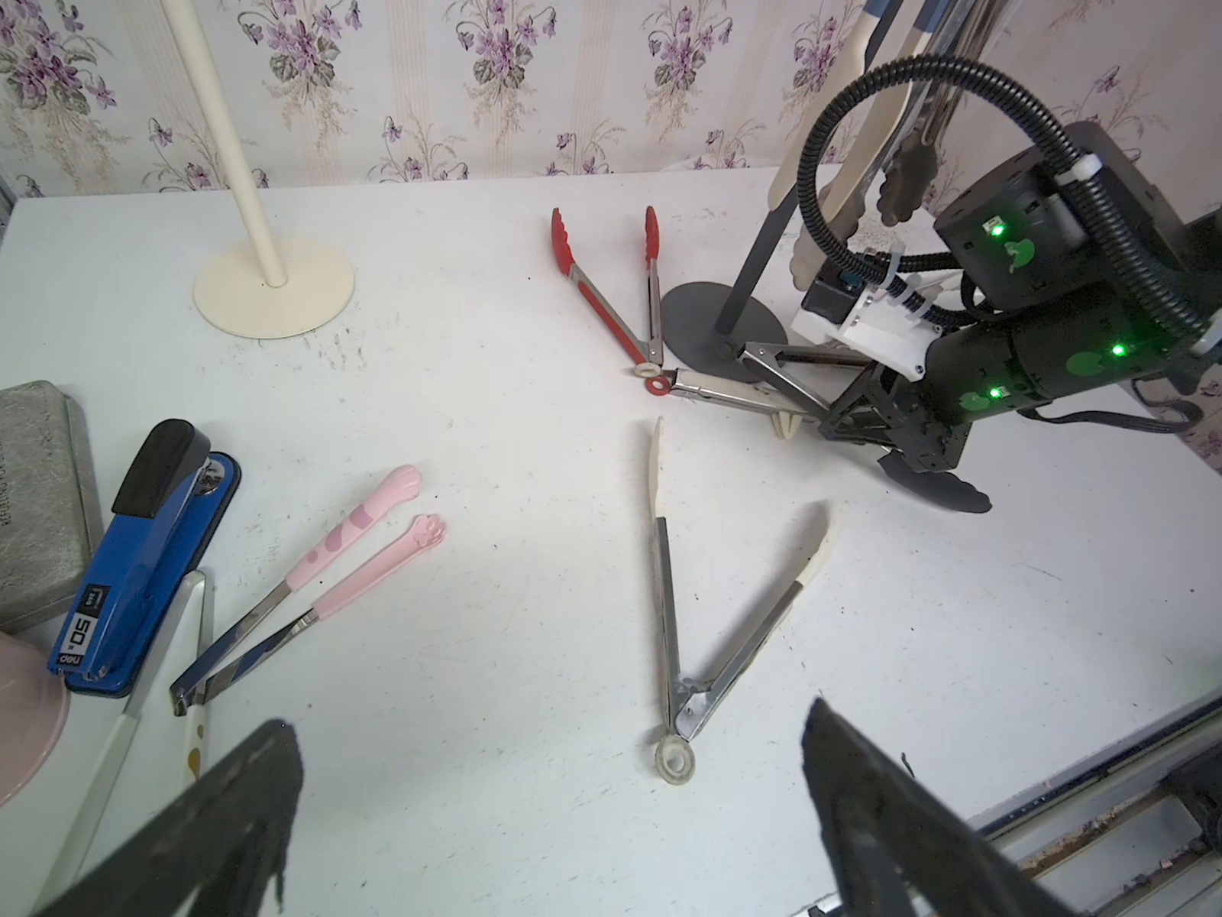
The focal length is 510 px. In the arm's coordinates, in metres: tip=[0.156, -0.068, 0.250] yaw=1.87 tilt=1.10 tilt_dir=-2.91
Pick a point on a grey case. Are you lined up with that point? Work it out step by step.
Grey case: pixel (11, 491)
Spot straight below the gripper: (499, 816)
Offset right in the picture ≈ -0.312 m
Offset up in the picture ≈ 0.154 m
Picture right, in the arm's axes = (cos(yaw), sin(yaw)) = (cos(1.87), sin(1.87)) = (-0.295, 0.956)
Picture up, in the arm's axes = (-sin(yaw), cos(yaw)) = (-0.956, -0.295)
Move = offset right * picture right + offset up * picture up = -0.312 * (-0.295, 0.956) + 0.154 * (-0.956, -0.295) = (-0.055, -0.344) m
Target = tip + move = (0.156, -0.068) + (-0.055, -0.344) = (0.101, -0.412) m
Length of the move = sqrt((-0.055)^2 + (-0.344)^2) = 0.348 m
Lined up (within 0.02 m)? 0.348 >= 0.02, so no
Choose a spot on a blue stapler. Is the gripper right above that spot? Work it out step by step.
Blue stapler: pixel (147, 556)
Spot straight below the gripper: (499, 816)
Offset right in the picture ≈ -0.215 m
Offset up in the picture ≈ 0.117 m
Picture right, in the arm's axes = (cos(yaw), sin(yaw)) = (cos(1.87), sin(1.87)) = (-0.295, 0.956)
Picture up, in the arm's axes = (-sin(yaw), cos(yaw)) = (-0.956, -0.295)
Move = offset right * picture right + offset up * picture up = -0.215 * (-0.295, 0.956) + 0.117 * (-0.956, -0.295) = (-0.048, -0.240) m
Target = tip + move = (0.156, -0.068) + (-0.048, -0.240) = (0.108, -0.308) m
Length of the move = sqrt((-0.048)^2 + (-0.240)^2) = 0.245 m
Lined up (within 0.02 m)? 0.245 >= 0.02, so no
